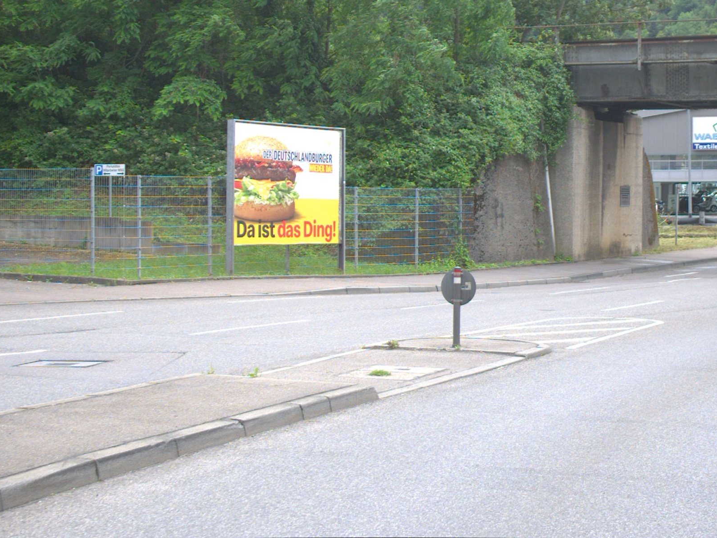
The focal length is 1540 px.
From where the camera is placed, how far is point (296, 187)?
3342 cm

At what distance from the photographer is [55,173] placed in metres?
41.3

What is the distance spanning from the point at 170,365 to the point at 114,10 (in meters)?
27.8

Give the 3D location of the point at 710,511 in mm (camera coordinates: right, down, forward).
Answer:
(1976, 1355, 8606)

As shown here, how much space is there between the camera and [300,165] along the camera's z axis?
110ft

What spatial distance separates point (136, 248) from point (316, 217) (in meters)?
6.09

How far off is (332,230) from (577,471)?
80.8 ft

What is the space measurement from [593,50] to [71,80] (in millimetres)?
15061

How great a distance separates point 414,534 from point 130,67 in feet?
124

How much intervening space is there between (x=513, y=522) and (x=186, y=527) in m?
1.74

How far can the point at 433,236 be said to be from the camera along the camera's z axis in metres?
38.9

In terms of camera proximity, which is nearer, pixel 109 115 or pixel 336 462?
pixel 336 462

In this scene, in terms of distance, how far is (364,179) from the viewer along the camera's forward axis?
131 ft

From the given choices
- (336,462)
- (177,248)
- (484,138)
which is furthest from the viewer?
(484,138)

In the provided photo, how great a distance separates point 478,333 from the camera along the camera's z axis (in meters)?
20.4

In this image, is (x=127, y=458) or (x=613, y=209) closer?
(x=127, y=458)

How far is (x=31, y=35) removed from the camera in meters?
46.3

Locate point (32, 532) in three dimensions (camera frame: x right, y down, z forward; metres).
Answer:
(-1.62, 1.30, 7.66)

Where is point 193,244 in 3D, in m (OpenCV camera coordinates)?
(-3.97, -0.59, 37.13)

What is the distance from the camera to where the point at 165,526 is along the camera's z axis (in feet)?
25.6

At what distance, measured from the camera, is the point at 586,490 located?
30.0 feet

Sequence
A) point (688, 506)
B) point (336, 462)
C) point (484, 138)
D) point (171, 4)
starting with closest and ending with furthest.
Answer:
point (688, 506) < point (336, 462) < point (484, 138) < point (171, 4)

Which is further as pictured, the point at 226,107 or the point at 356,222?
the point at 226,107
